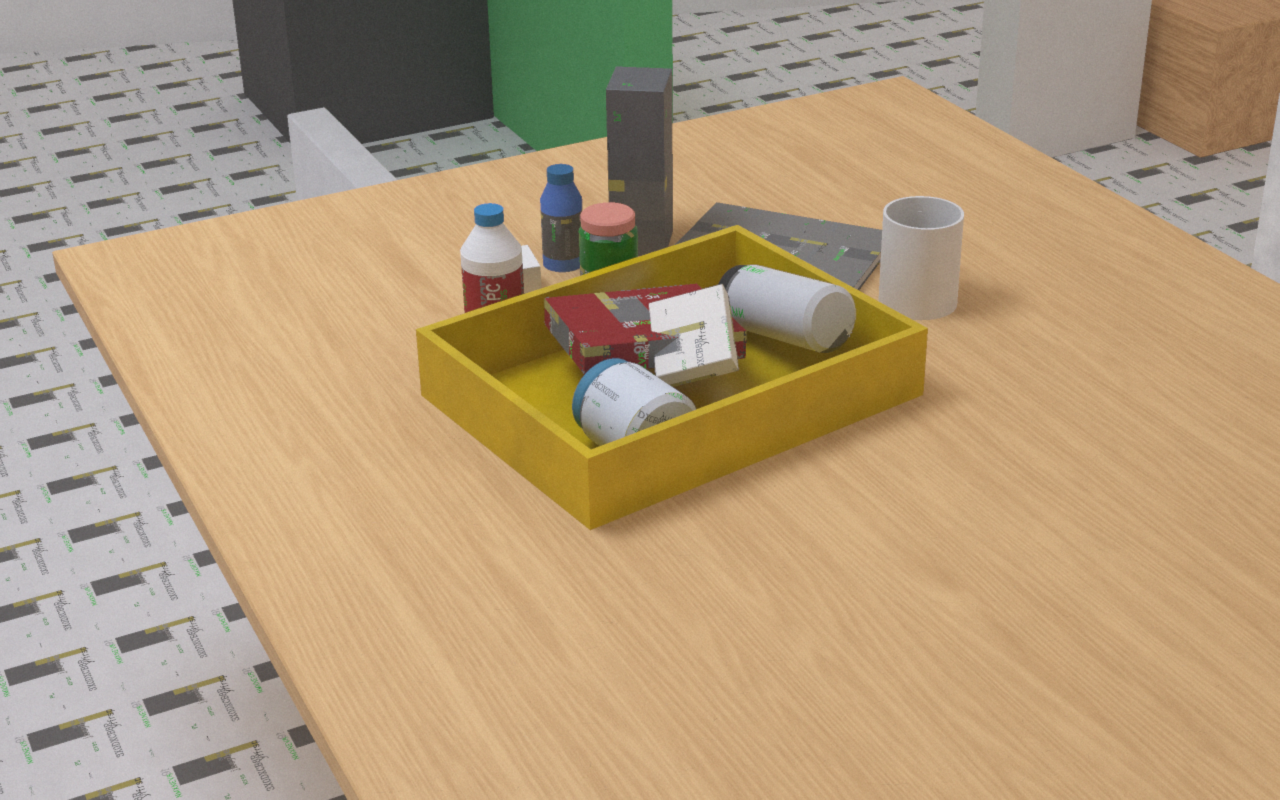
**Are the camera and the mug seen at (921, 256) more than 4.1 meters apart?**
no

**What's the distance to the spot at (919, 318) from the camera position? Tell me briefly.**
Approximately 2.02 meters.

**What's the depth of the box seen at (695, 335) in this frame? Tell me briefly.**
About 1.81 meters from the camera.

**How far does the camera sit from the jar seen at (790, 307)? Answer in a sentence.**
The camera is 1.87 meters from the jar seen at (790, 307).

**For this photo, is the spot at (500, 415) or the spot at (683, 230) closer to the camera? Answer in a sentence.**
The spot at (500, 415) sits closer.

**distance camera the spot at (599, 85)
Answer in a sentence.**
That's 3.81 meters.

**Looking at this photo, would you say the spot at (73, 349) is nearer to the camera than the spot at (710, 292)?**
no

